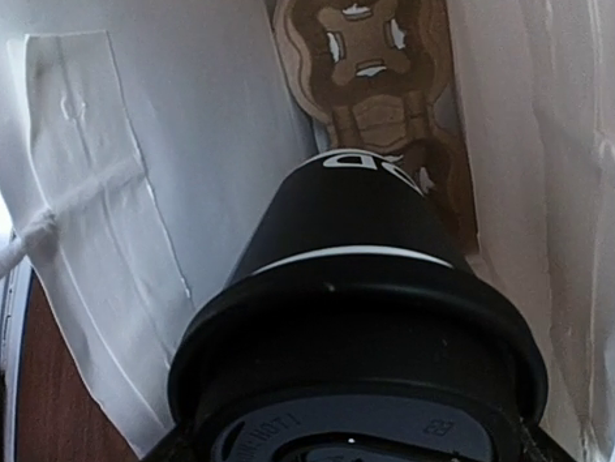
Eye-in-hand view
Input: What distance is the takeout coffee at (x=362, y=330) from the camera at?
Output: 7.2 cm.
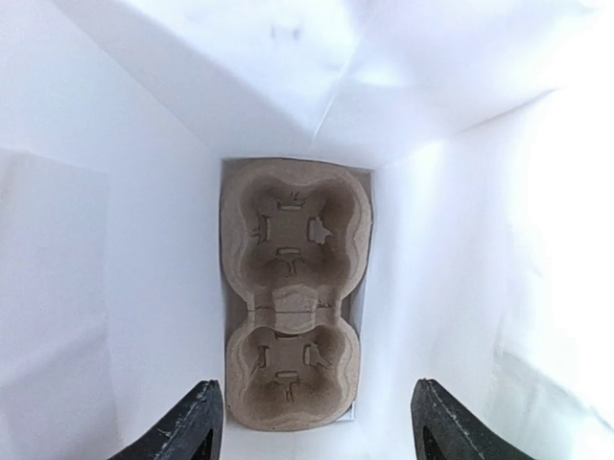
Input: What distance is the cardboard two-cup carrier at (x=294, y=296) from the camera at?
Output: 23.3 cm.
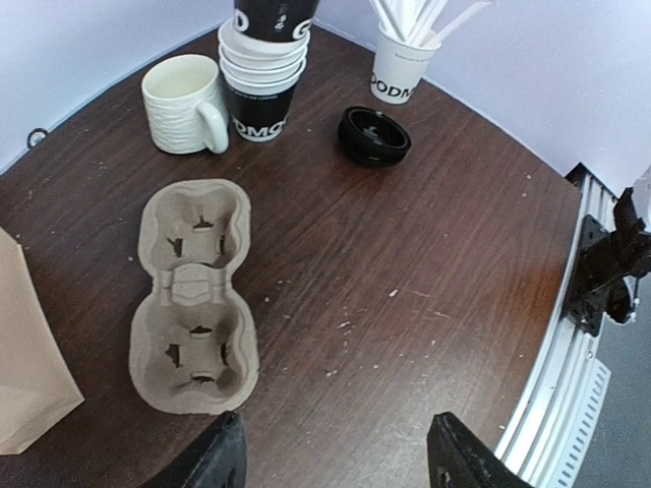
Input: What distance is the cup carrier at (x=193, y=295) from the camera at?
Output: 26.5 cm.
